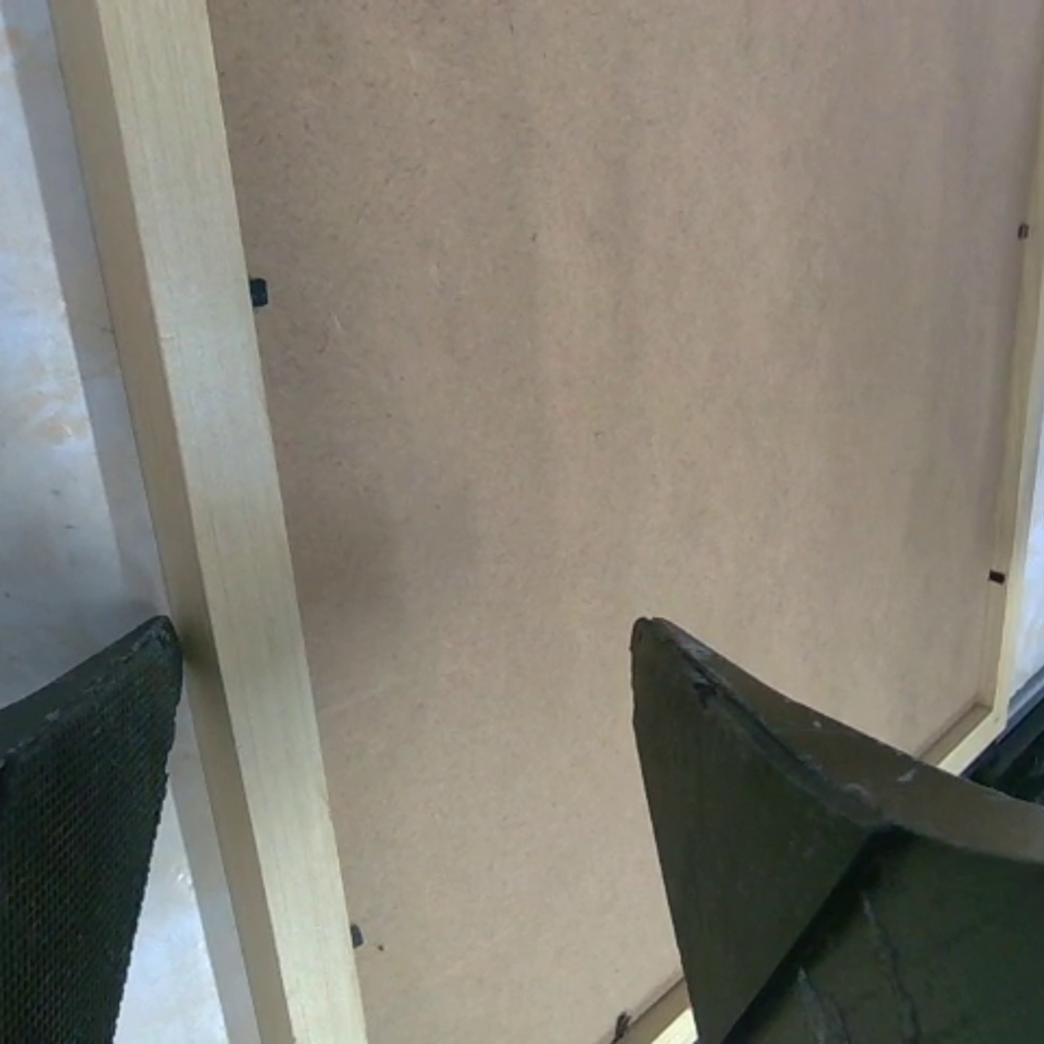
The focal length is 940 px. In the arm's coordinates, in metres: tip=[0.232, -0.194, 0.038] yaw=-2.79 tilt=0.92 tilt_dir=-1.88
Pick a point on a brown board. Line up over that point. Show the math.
Brown board: pixel (629, 222)
Going straight down, the gripper lands at: (332, 615)
Offset right in the picture: about 0.073 m
Offset up in the picture: about 0.072 m
Picture right, in the arm's axes = (cos(yaw), sin(yaw)) = (cos(-2.79), sin(-2.79)) = (-0.939, -0.344)
Picture up, in the arm's axes = (-sin(yaw), cos(yaw)) = (0.344, -0.939)
Move = offset right * picture right + offset up * picture up = 0.073 * (-0.939, -0.344) + 0.072 * (0.344, -0.939) = (-0.044, -0.093) m
Goal = tip + move = (0.232, -0.194) + (-0.044, -0.093) = (0.188, -0.287) m
Distance to move = sqrt((-0.044)^2 + (-0.093)^2) = 0.103 m
Lined up before the move (within 0.02 m)? 0.103 >= 0.02, so no
